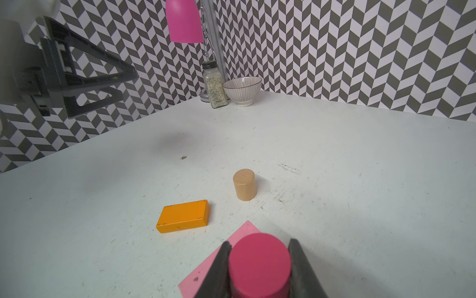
After rotating the image 180 degrees, would the pink cylinder at (260,259) be shown higher than the tan cylinder at (243,178)? Answer: yes
Reading the image line by line, starting at the top like a page of text, which of the pink cylinder at (260,259) or the tan cylinder at (243,178) comes later? Answer: the pink cylinder
